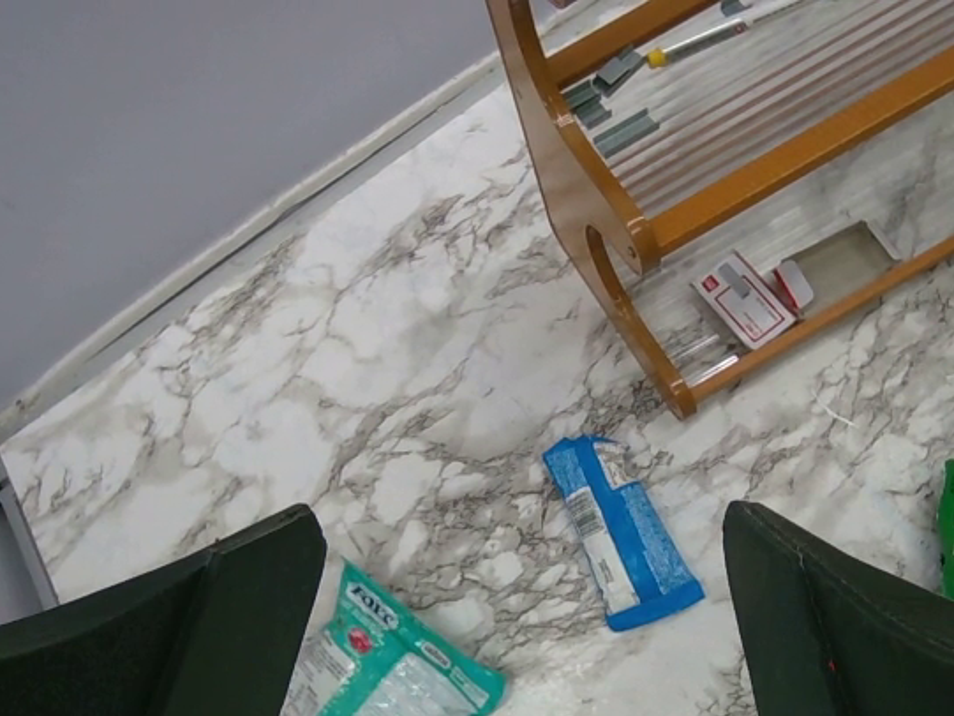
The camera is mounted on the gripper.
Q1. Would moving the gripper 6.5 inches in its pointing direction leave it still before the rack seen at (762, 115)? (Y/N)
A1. Y

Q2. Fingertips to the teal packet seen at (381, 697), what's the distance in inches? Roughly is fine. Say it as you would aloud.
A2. Thirteen inches

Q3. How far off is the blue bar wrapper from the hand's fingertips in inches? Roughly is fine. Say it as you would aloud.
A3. Twelve inches

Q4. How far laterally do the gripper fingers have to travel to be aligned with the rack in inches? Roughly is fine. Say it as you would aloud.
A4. Right five inches

